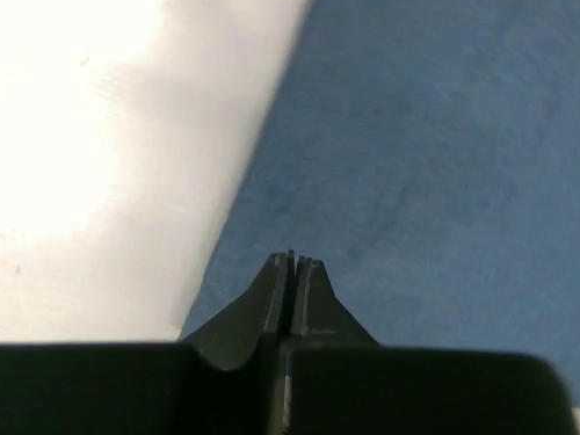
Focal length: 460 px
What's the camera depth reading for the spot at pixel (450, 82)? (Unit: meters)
0.237 metres.

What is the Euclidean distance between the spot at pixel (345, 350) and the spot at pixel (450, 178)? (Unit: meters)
0.248 metres.

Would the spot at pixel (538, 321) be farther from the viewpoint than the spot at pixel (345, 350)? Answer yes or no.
Yes.

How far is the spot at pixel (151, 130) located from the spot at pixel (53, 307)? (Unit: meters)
0.116 metres.

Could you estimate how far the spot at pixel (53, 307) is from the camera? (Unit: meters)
0.256 metres.

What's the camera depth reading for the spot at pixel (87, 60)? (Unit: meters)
0.202 metres.

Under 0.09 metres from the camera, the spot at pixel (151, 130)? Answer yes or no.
No.

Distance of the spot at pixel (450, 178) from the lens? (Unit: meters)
0.263 metres.

